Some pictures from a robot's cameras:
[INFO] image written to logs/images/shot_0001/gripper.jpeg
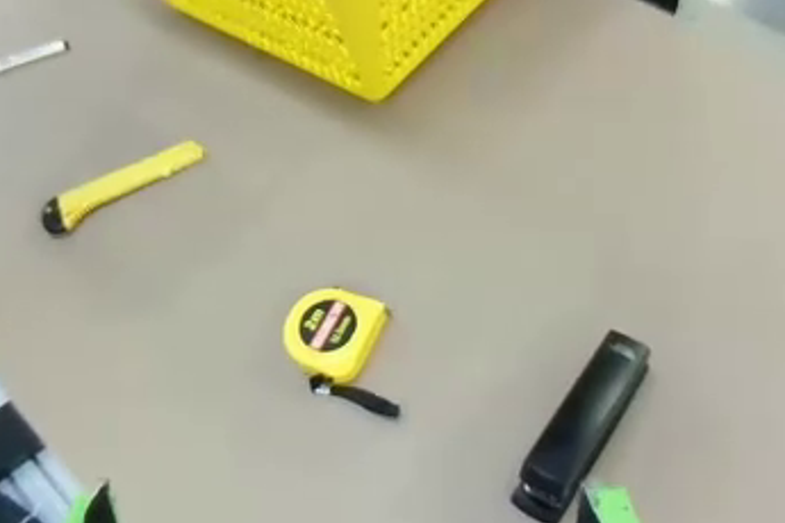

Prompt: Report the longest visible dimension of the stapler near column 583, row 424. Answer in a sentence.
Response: The longest measurement of the stapler near column 583, row 424 is around 12.1 centimetres.

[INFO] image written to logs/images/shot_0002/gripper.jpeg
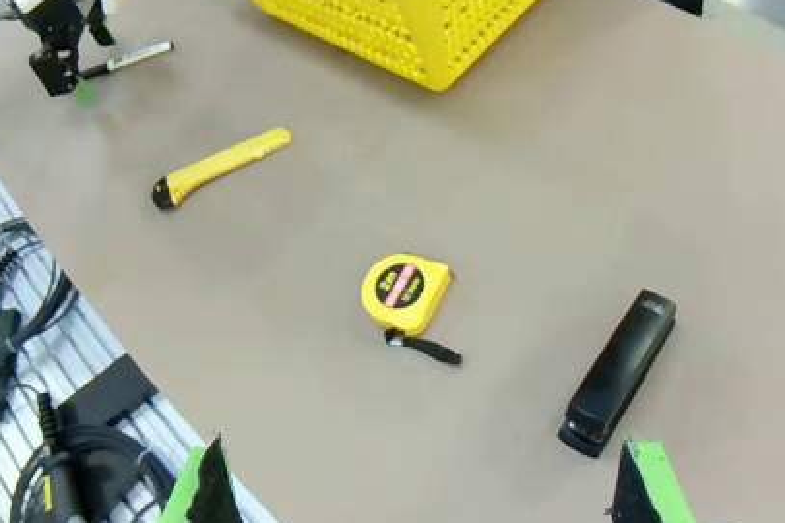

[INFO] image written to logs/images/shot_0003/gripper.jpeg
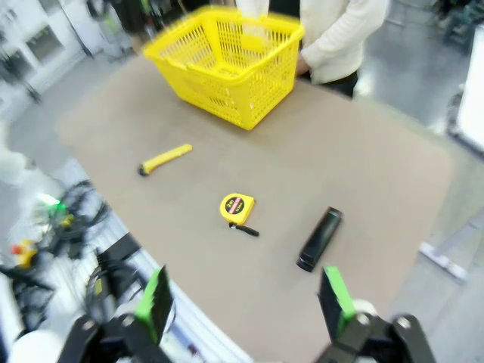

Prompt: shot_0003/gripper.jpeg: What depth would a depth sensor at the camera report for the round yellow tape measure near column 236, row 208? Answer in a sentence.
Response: The distance between the lens and the round yellow tape measure near column 236, row 208 is 53.0 centimetres.

